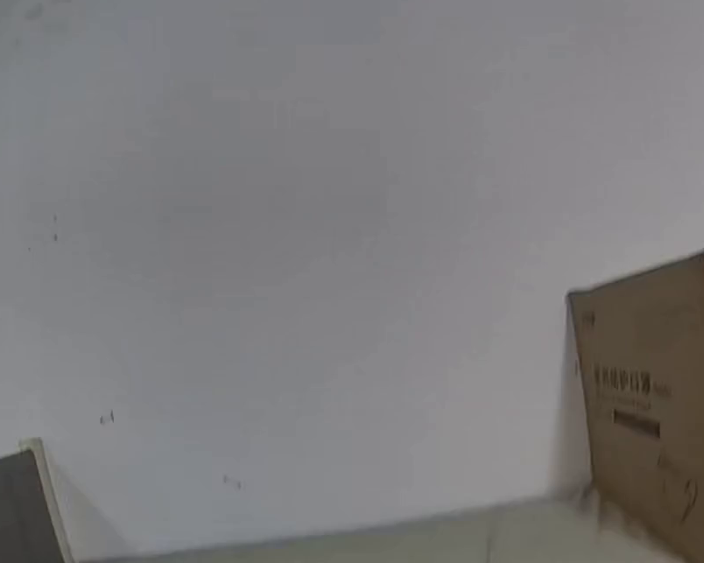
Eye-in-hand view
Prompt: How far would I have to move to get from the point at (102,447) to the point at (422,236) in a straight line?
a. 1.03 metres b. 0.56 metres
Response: a

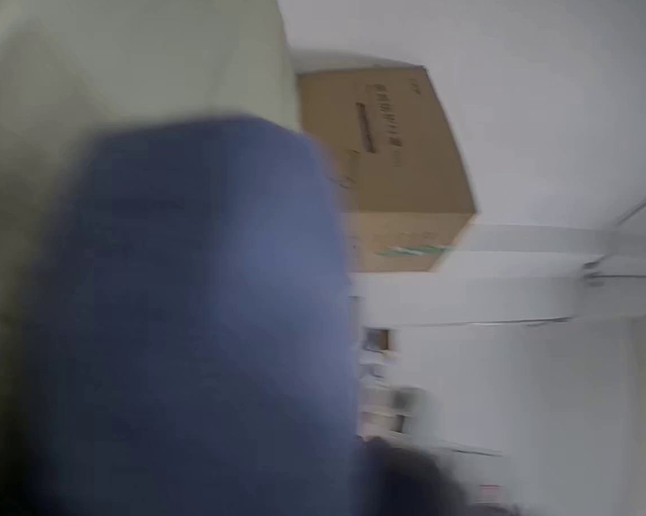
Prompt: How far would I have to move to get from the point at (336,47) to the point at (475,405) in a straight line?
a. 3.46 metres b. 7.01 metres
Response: a

